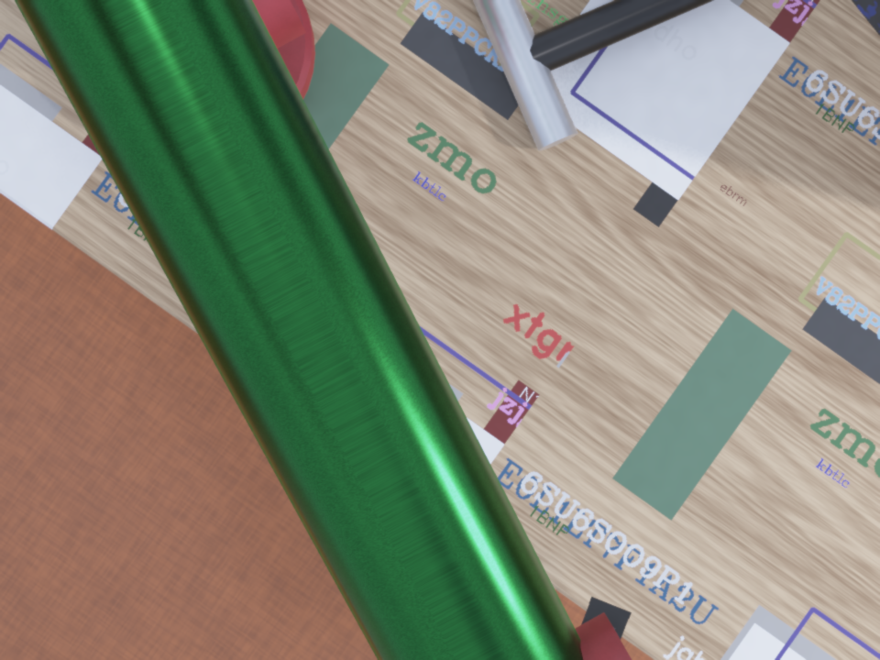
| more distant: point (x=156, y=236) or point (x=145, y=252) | point (x=145, y=252) |
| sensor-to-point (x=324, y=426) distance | 73.2 centimeters |
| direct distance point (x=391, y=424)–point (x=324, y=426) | 2.5 centimeters |
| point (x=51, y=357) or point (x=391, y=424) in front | point (x=391, y=424) |
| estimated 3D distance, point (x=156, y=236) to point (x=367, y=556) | 14.7 centimeters |
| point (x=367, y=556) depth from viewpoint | 75.2 centimeters |
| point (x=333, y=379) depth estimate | 72.7 centimeters |
